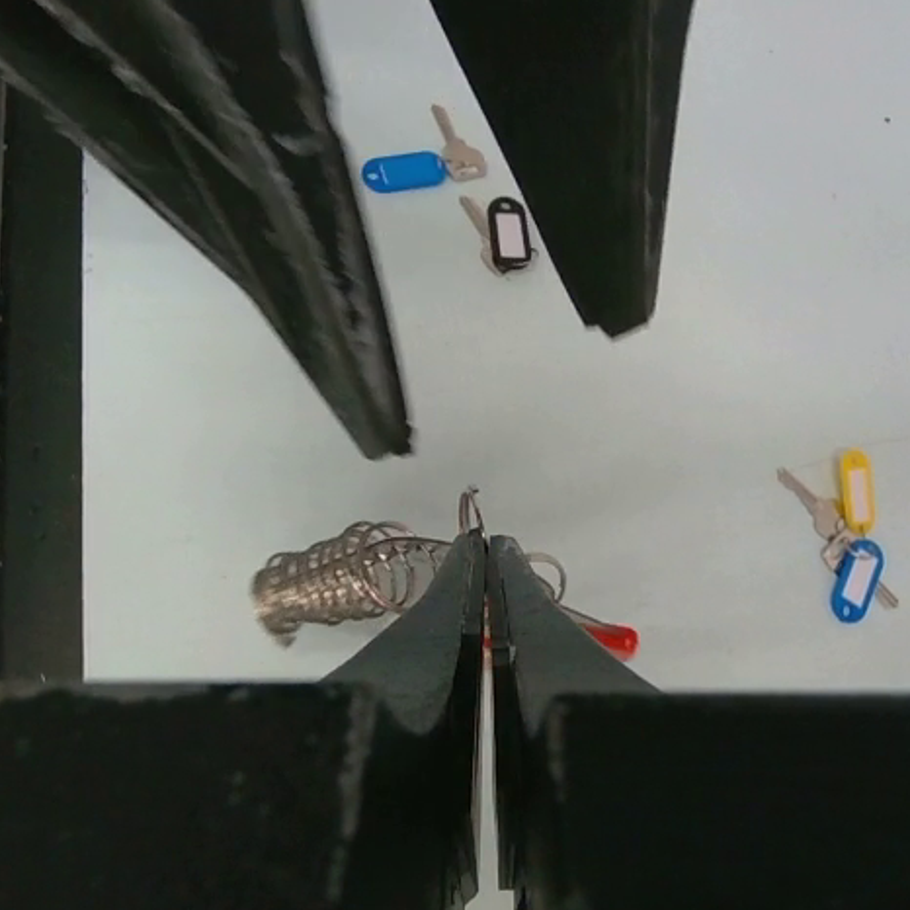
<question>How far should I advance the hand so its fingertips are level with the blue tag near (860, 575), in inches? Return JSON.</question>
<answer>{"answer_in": 5.3}</answer>
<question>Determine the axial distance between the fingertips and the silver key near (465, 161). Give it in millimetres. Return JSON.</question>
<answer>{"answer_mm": 330}</answer>
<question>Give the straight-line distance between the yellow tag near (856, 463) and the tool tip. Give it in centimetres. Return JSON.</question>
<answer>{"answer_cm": 35.5}</answer>
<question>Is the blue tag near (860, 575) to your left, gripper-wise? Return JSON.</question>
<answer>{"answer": false}</answer>
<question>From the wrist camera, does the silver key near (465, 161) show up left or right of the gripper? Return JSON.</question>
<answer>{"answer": "left"}</answer>
